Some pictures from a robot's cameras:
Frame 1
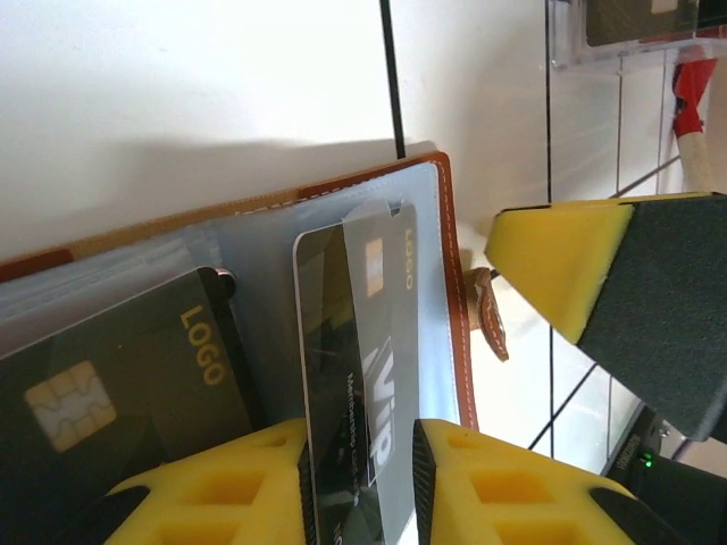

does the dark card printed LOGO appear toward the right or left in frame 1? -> Left.
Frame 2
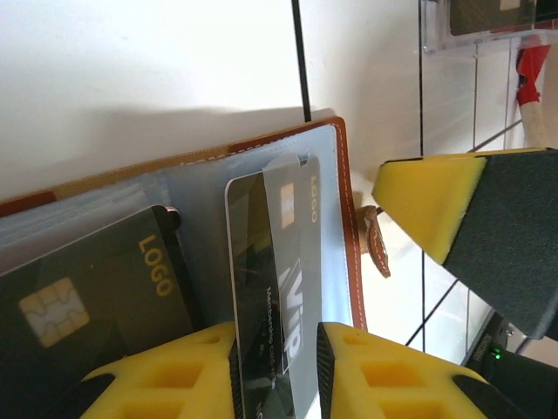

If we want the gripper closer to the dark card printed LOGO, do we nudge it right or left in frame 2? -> Left.
